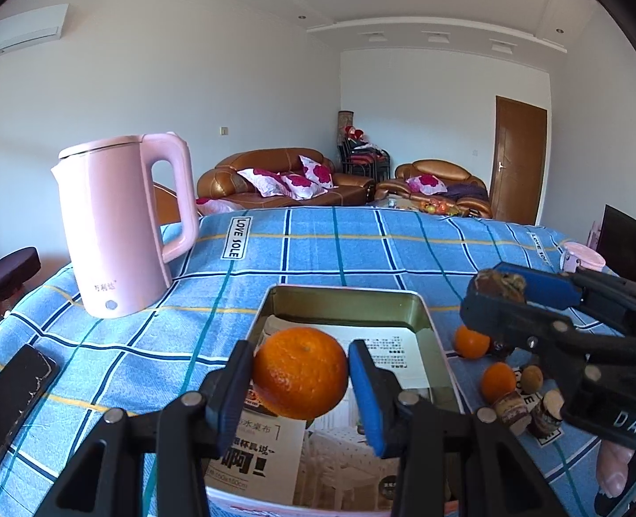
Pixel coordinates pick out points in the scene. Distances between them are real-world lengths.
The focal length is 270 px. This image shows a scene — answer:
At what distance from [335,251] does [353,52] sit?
4809 mm

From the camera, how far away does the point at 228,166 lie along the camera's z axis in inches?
93.46

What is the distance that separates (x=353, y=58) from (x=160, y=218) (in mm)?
4433

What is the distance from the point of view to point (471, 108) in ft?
10.314

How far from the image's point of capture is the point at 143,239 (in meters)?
0.277

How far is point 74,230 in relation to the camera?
0.708ft

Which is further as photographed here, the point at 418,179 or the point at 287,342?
the point at 418,179

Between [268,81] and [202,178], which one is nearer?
[202,178]

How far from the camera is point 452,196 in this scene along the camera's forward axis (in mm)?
3063

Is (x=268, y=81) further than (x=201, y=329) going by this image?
Yes

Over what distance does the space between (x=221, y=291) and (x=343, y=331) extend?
0.530ft

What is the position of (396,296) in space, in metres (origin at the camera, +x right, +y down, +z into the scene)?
(0.076, 0.035, 0.251)

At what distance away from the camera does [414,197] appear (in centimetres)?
299.9

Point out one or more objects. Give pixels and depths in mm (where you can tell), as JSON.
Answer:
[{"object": "tin tray", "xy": [425, 326], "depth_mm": 222}, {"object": "small brownish fruit", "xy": [531, 379]}, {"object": "black phone", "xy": [9, 410]}, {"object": "pink kettle", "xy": [124, 228], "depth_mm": 251}]

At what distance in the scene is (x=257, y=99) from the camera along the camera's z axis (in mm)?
2666

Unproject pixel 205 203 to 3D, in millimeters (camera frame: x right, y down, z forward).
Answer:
(-613, -309, 1378)

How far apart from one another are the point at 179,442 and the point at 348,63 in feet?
16.578

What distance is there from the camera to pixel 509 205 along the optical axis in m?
3.376
